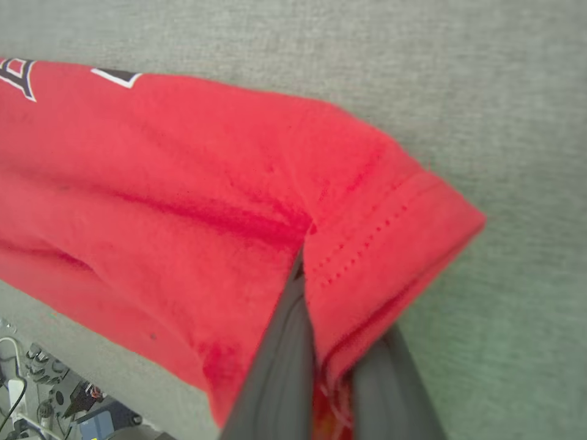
Depth reading at the garment @ (x=154, y=183), in meters? Answer 'none' if you can't see it.
Answer: 0.155
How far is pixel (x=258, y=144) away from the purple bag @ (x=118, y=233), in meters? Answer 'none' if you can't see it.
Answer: none
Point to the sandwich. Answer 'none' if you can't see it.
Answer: none
What distance separates pixel (x=474, y=162) from pixel (x=515, y=359), in meters?
Answer: 0.066
How far off is pixel (x=103, y=49) from whoever took this picture, in meters?
Answer: 0.163
